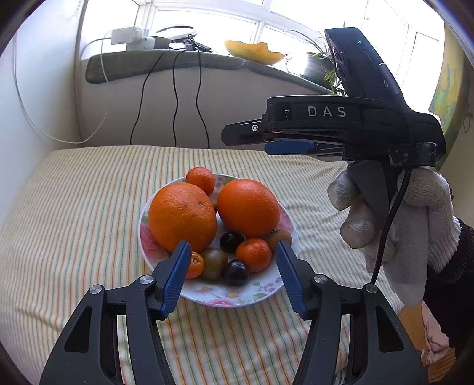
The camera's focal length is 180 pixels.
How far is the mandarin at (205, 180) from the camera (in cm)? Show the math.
True size ≈ 3.8 cm
Edges: (189, 170), (214, 187)
Size in pixels = √((214 − 189)² + (187 − 170)²) = 30 px
Distance from the camera = focal length × true size ÷ size in pixels = 180 × 3.8 ÷ 30 = 22.8 cm
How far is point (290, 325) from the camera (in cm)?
15.1
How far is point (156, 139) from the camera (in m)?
0.46
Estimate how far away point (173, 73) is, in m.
0.34
